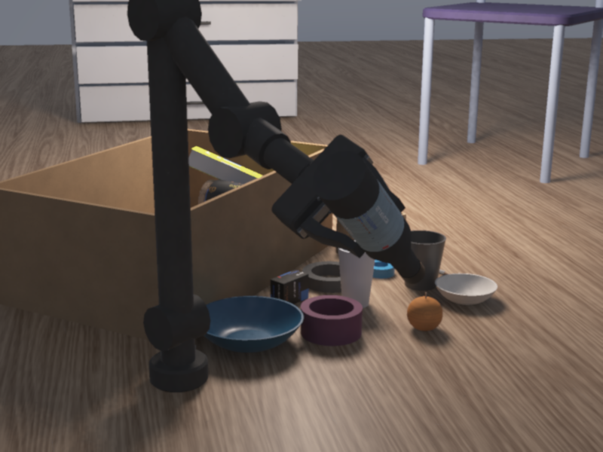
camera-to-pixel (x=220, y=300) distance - 1.52 meters
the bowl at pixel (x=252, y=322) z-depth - 1.52 meters
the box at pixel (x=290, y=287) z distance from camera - 1.60 meters
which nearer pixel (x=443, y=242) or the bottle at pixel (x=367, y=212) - the bottle at pixel (x=367, y=212)
